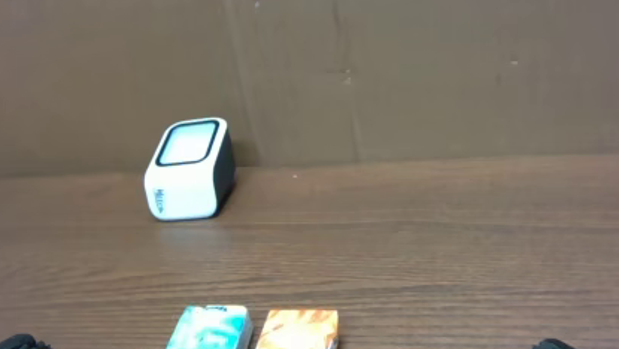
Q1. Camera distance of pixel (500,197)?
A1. ~51.0 centimetres

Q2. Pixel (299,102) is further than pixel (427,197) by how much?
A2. ~11.3 centimetres

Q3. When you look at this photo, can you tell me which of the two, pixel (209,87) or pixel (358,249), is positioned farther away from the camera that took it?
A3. pixel (209,87)

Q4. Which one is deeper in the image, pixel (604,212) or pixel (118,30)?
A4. pixel (118,30)

